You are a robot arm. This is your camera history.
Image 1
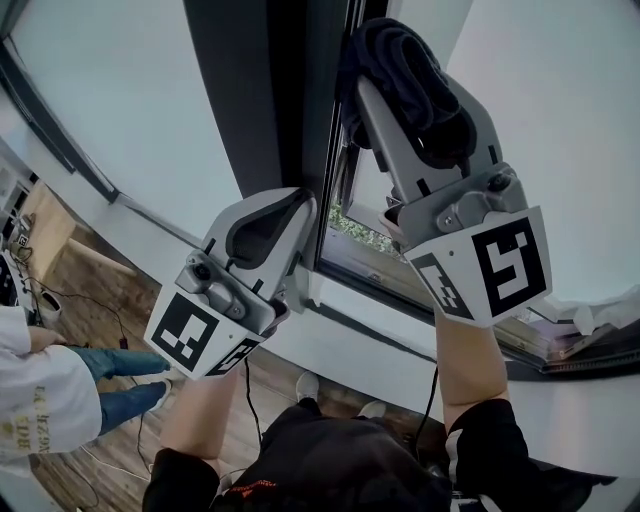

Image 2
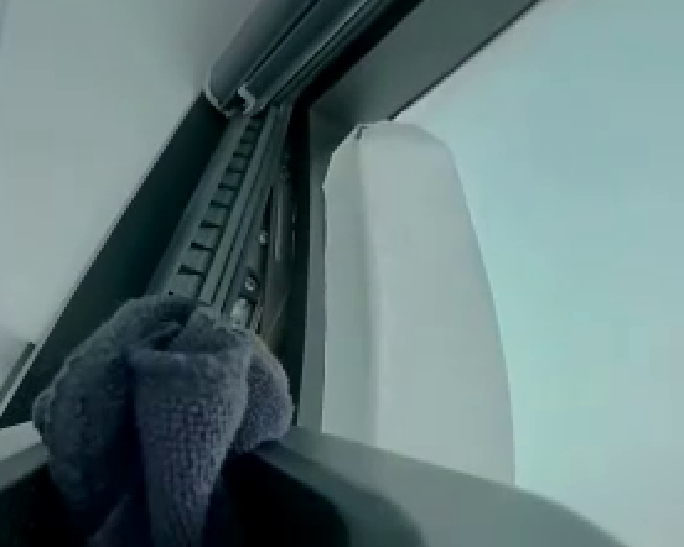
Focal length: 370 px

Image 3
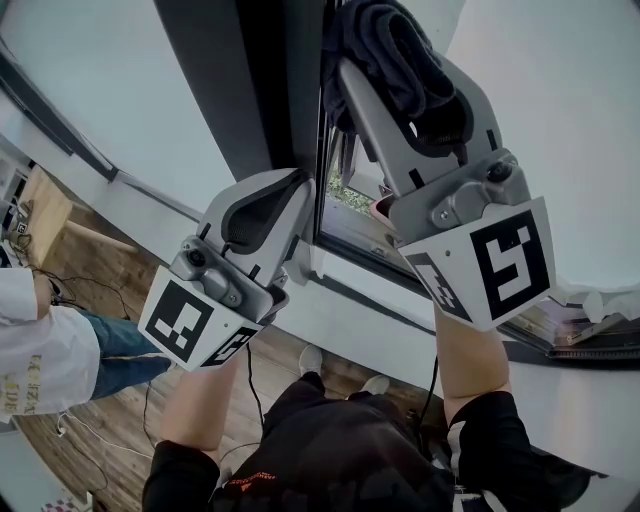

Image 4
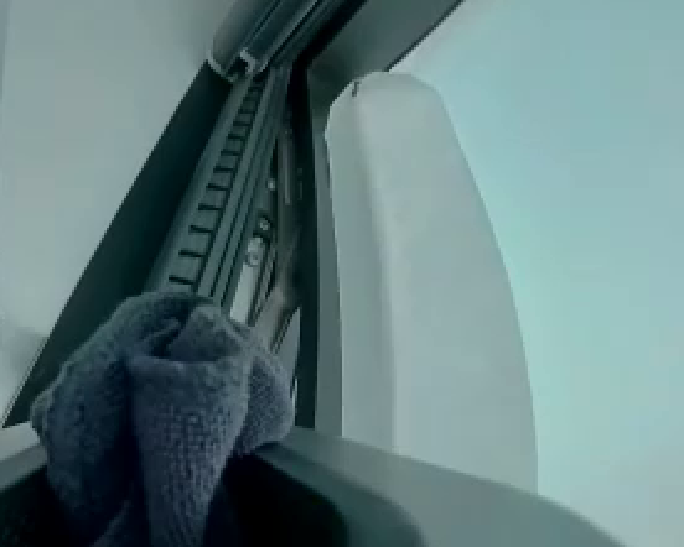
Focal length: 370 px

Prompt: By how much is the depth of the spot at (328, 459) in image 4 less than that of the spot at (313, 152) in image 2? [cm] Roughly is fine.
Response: 16 cm

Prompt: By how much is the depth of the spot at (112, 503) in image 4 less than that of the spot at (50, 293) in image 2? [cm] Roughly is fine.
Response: 78 cm

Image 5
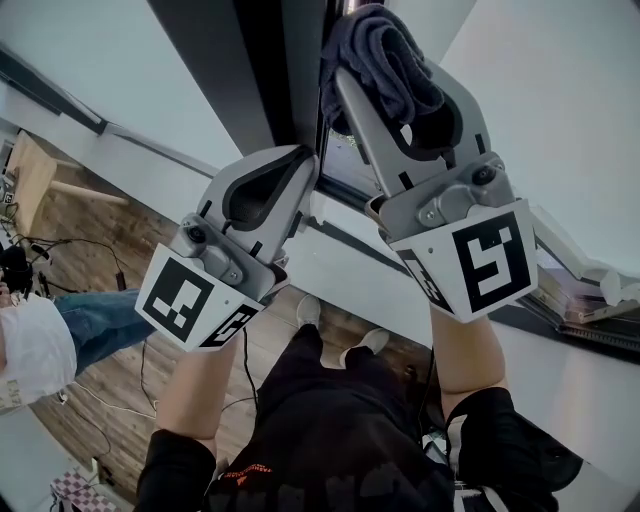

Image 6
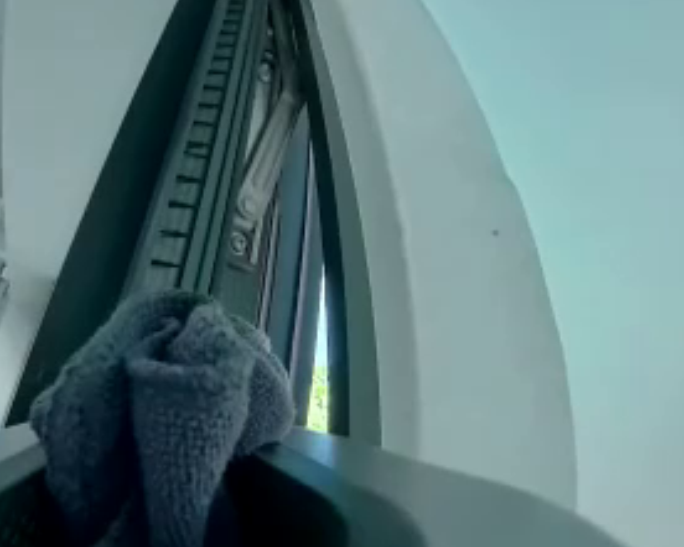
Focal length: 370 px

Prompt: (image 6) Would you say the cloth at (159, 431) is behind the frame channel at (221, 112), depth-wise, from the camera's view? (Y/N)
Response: N

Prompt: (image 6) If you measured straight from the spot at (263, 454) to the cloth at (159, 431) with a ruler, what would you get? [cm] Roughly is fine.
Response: about 3 cm

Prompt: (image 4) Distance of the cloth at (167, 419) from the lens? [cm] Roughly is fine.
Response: about 6 cm

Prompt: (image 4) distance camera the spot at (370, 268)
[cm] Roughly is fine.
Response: about 22 cm

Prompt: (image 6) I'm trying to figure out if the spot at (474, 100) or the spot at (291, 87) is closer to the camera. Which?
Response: the spot at (474, 100)

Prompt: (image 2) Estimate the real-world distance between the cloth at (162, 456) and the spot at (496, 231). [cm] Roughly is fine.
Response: about 18 cm

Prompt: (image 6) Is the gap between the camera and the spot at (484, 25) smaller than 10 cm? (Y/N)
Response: N

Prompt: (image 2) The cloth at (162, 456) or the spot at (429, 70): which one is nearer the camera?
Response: the cloth at (162, 456)

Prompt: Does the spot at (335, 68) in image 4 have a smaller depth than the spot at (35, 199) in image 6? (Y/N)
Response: Y

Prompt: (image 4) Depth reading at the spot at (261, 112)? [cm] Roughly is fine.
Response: about 23 cm

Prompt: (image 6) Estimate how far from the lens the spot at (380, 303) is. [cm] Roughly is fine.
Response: about 21 cm

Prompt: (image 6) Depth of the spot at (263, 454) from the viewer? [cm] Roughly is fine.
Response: about 8 cm

